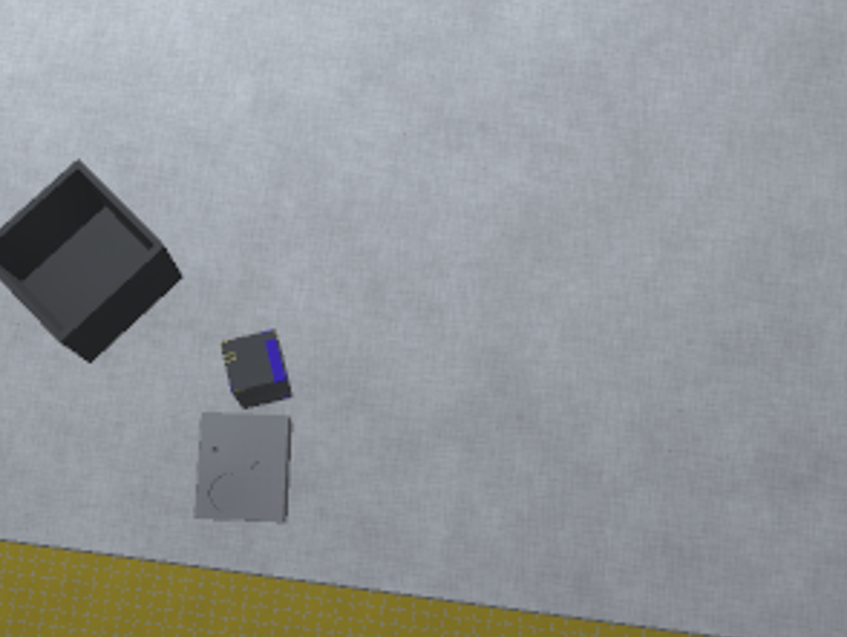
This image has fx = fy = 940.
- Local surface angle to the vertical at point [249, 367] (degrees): 90 deg
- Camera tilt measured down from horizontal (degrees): 76 deg
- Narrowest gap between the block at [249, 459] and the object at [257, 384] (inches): 0.4 in
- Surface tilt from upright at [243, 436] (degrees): 90 deg
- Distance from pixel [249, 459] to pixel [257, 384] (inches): 2.6 in
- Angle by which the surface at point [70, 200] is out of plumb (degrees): 0 deg
